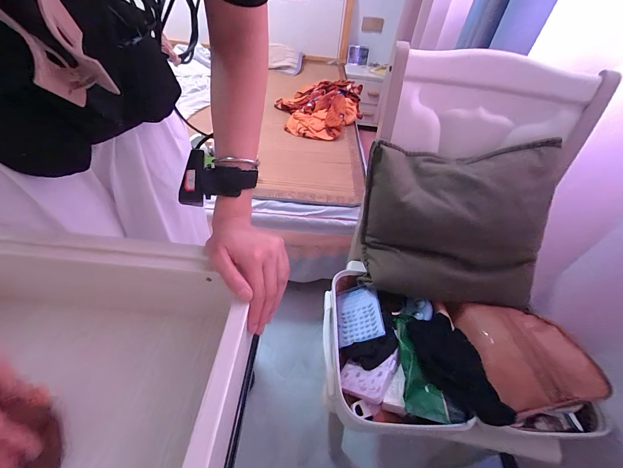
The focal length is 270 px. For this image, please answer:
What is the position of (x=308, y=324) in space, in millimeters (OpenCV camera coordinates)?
(-11, 342, 1012)

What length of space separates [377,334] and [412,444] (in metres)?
0.480

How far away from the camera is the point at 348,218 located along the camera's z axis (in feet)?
2.684

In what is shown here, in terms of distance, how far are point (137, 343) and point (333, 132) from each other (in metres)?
1.088

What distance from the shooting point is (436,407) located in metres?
0.431

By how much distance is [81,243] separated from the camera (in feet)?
1.109

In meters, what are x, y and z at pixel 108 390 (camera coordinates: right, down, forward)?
(-0.251, 0.193, 0.331)

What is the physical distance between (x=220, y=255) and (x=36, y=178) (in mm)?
283

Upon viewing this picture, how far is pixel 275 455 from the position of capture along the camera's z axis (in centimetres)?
79.0

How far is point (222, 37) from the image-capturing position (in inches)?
11.23

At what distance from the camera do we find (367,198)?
0.564 m

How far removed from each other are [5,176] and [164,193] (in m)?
0.190

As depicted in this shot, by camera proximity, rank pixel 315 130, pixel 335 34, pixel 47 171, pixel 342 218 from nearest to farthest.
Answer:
pixel 47 171 < pixel 342 218 < pixel 315 130 < pixel 335 34

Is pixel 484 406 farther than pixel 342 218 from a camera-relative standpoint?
No

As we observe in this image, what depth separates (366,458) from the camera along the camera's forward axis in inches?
30.63

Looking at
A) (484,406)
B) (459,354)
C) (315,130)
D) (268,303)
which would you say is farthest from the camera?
(315,130)

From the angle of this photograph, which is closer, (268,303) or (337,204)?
(268,303)

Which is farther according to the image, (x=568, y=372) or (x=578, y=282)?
(x=578, y=282)

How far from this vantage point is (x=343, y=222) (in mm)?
826

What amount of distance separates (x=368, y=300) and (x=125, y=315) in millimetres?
442

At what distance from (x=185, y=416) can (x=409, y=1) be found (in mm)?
2470

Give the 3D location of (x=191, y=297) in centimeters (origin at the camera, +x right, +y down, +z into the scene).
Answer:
(-18.2, 9.6, 40.8)

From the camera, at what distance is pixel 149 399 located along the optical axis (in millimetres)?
333
